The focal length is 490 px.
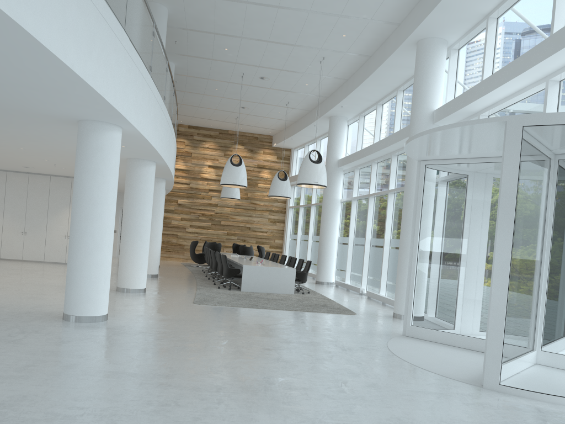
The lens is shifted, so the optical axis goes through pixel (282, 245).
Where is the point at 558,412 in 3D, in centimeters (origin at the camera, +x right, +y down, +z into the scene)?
(284, 171, 503)

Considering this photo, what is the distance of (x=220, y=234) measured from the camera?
962 inches

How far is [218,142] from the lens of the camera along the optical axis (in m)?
24.3

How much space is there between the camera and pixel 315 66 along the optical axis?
1448cm

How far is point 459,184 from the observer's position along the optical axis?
26.9ft

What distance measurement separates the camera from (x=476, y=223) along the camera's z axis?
7989 mm

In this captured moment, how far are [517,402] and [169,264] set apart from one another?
59.4 ft

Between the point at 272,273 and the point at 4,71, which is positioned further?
the point at 272,273

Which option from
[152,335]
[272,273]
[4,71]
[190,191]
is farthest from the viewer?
[190,191]

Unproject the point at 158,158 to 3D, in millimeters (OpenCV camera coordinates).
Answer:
(-2773, -1955, 10906)

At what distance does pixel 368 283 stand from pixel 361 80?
6.14 m

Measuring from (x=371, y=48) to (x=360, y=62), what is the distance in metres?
1.04

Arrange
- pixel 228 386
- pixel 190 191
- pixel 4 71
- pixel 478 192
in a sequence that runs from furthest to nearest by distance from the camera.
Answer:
pixel 190 191 → pixel 478 192 → pixel 4 71 → pixel 228 386

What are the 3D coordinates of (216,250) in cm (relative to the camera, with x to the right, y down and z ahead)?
(-274, 18, 2014)

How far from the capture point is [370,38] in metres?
12.2

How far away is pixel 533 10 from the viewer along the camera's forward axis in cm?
812

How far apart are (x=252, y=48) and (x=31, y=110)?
25.5 ft

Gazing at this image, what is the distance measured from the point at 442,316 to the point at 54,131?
7.48 m

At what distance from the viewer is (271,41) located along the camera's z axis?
1287 cm

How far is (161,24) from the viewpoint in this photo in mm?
11321

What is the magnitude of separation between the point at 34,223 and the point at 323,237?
33.4 feet

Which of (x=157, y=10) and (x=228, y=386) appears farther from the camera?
(x=157, y=10)
